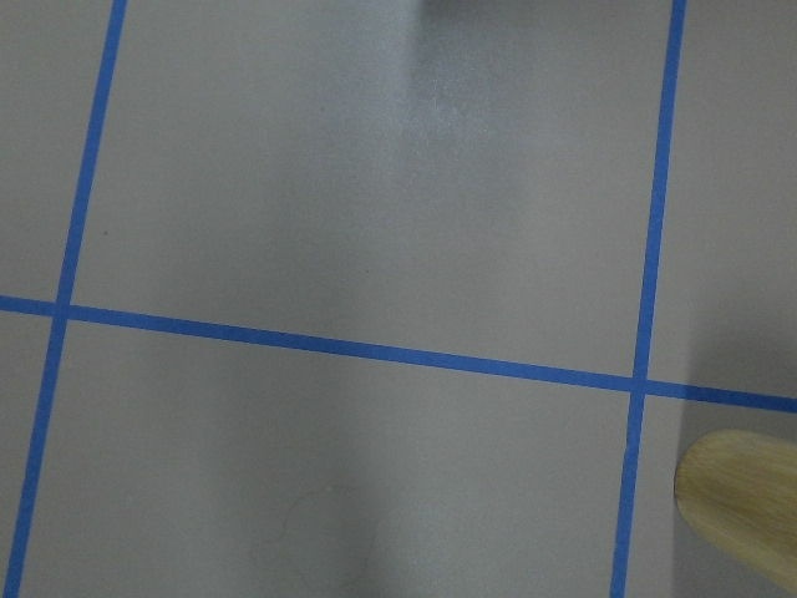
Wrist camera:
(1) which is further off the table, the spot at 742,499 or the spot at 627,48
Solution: The spot at 742,499.
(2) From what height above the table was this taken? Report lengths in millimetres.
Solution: 396 mm.
